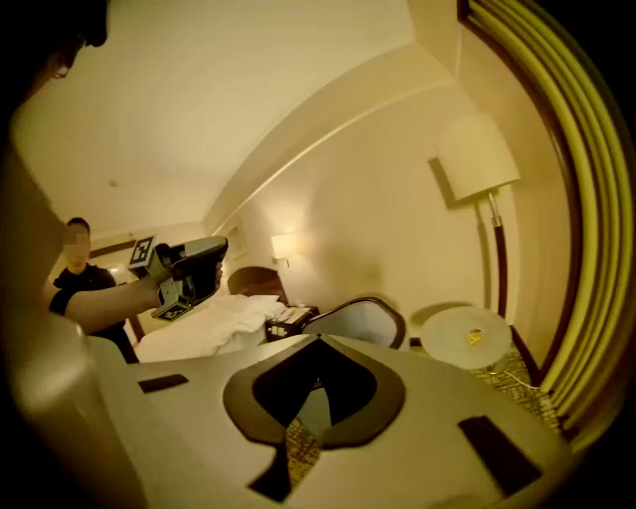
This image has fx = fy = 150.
1. i need the depth for the spot at (377, 279)
No need to be exact. Answer in a sentence.
It's roughly 1.2 meters from the lens.
2. Give me the depth of the spot at (304, 313). No need to be exact. Tell me briefly.
Somewhere near 1.4 meters.
3. What depth does the camera see the spot at (343, 178) at? No need to be exact. Tell me briefly.
1.2 meters or so.
4. Tell me if the spot at (343, 160) is nearer to the camera than 0.6 meters.
no
5. For the log: distance between the spot at (441, 351) and the spot at (343, 160)? No need to be exact. Tell me briefly.
Just about 1.5 meters.
6. Depth of the spot at (441, 351) from the viewer? No need to be exact. Tell me briefly.
Maybe 0.5 meters.
7. I need to know if the spot at (320, 251) is closer than 0.6 meters to the camera.
no
